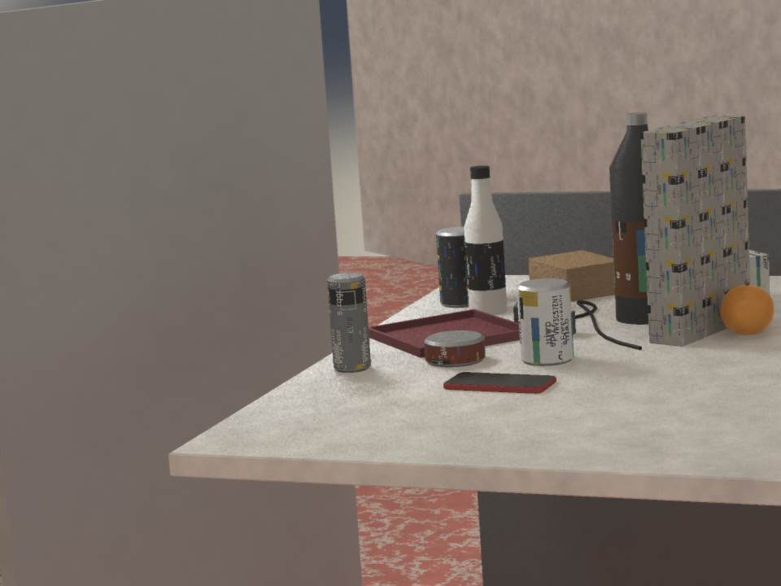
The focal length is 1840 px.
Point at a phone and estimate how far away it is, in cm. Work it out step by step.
Pixel: (499, 382)
Opposite edges: (447, 380), (552, 384)
Apparent size = sqrt((552 - 447)**2 + (384 - 380)**2) = 105 px
True size ~ 14.4 cm
Distance = focal length * true size / apparent size = 1840 * 14.4 / 105 = 252.3 cm
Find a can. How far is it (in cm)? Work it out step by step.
Pixel: (455, 348)
Opposite edges: (425, 348), (484, 348)
Apparent size = 484 - 425 = 59 px
True size ~ 8.3 cm
Distance = focal length * true size / apparent size = 1840 * 8.3 / 59 = 258.8 cm
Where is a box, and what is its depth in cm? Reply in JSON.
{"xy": [578, 272], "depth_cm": 294.8}
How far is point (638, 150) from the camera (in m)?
2.718
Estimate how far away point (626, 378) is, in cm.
244.4
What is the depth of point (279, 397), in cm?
247.1
